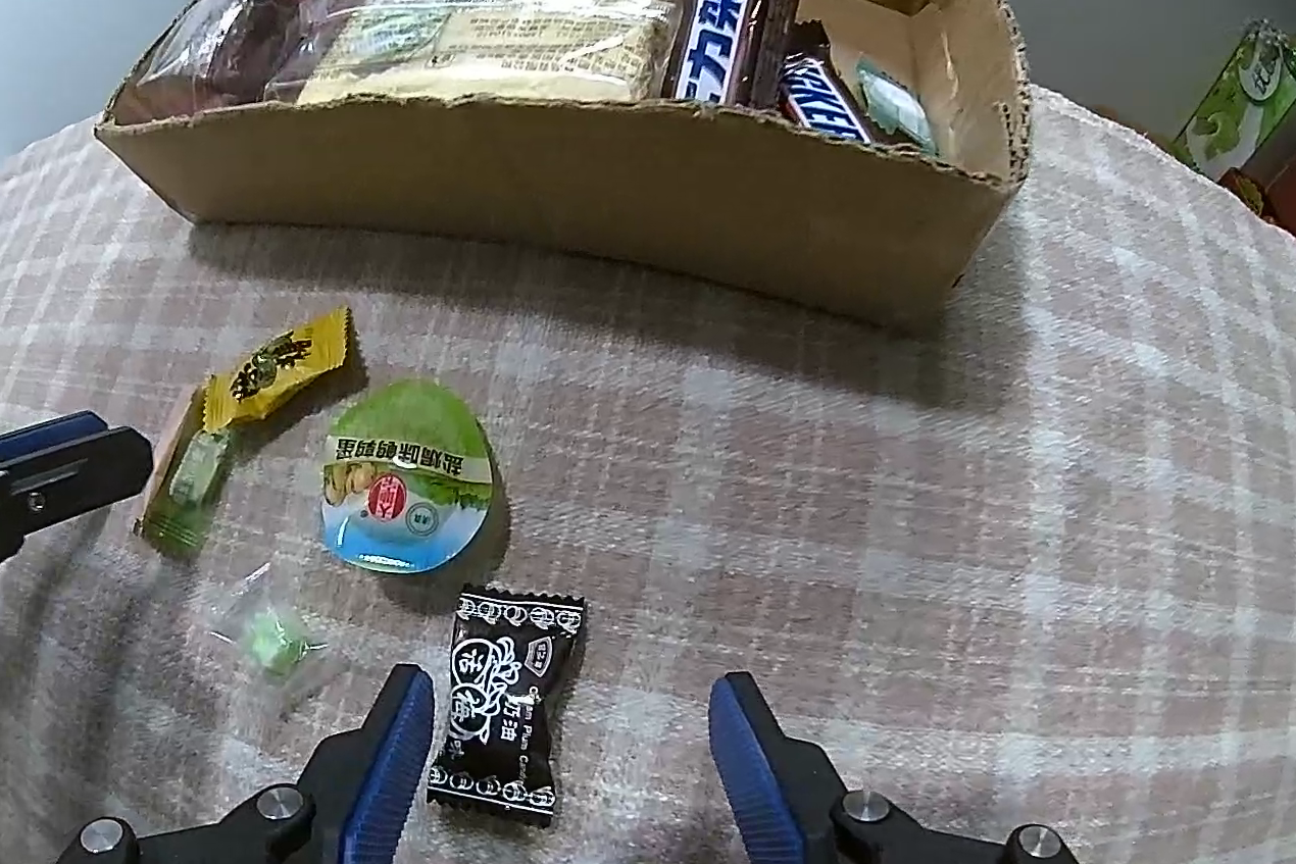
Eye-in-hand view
If I poke the round green-lidded jelly cup on its left side, will it slide toward the centre of the photo?
A: yes
B: no
A
To keep a napkin apart from the round green-lidded jelly cup, which side of the photo, right or left, should it be placed on?
A: right
B: left
A
If a loop walks image rows from top to bottom, which of the round green-lidded jelly cup or the black plum candy located at column 506, row 697 does it hit last?
A: the black plum candy
B: the round green-lidded jelly cup
A
